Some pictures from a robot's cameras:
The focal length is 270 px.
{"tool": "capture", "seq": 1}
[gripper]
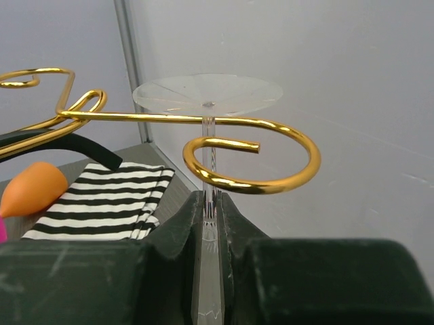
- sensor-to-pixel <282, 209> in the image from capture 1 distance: 13.4 in
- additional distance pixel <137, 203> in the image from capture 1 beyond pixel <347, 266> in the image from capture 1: 18.7 in
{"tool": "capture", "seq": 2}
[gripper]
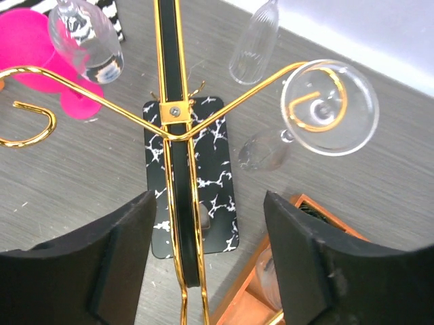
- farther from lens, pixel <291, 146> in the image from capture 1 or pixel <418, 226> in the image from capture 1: Pixel <291, 146> in the image from capture 1
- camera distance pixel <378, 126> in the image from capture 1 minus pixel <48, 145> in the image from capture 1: 2.7 in
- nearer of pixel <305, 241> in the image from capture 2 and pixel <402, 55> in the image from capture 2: Pixel <305, 241> in the image from capture 2
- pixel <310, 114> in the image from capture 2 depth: 7.4 in
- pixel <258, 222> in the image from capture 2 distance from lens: 17.9 in
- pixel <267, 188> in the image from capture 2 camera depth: 18.3 in
